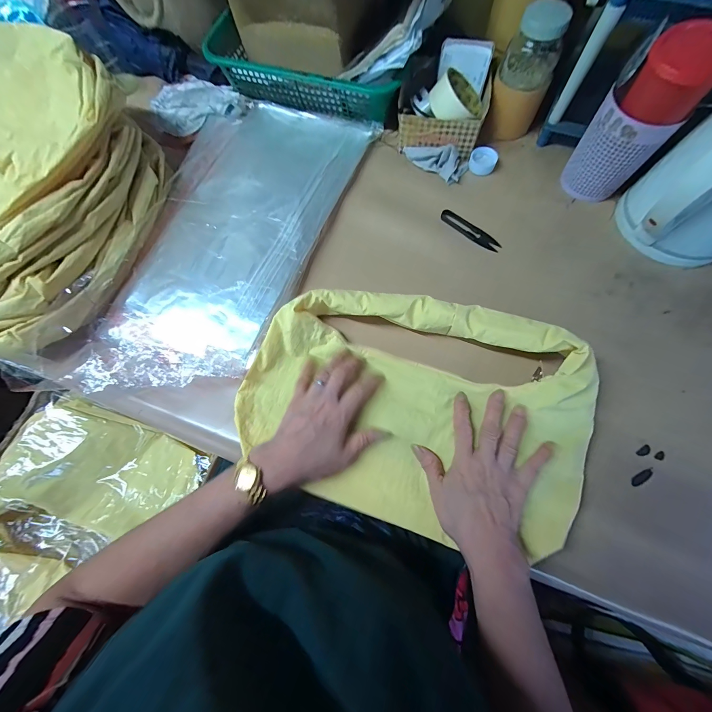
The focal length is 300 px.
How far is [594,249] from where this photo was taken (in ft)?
1.415

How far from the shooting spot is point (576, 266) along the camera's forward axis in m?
0.422

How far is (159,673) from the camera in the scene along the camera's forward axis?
15.4 cm

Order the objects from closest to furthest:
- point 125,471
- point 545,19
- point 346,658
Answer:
point 346,658, point 545,19, point 125,471

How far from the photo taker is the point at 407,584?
0.936ft

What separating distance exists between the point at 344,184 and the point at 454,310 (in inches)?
11.10

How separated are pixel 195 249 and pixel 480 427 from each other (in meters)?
0.459

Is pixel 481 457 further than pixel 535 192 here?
No

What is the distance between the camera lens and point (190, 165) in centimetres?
50.2

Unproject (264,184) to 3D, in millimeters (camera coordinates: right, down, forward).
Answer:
(-146, -274, 481)

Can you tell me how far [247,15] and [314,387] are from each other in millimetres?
638

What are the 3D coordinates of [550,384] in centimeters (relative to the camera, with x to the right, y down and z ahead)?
(22.5, 3.2, 34.7)

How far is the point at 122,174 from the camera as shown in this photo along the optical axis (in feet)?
1.353

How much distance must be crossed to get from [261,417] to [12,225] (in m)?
0.342

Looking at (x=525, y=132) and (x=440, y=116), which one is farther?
(x=525, y=132)

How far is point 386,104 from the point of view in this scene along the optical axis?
18.87 inches

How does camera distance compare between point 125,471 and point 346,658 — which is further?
point 125,471

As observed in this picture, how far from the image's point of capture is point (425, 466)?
342 mm

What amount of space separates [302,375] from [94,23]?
767mm

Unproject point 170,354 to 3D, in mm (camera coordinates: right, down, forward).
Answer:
(-232, -2, 378)

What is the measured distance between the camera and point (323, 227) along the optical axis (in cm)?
45.7

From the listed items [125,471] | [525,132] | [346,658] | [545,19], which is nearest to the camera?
[346,658]

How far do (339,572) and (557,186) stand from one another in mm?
594
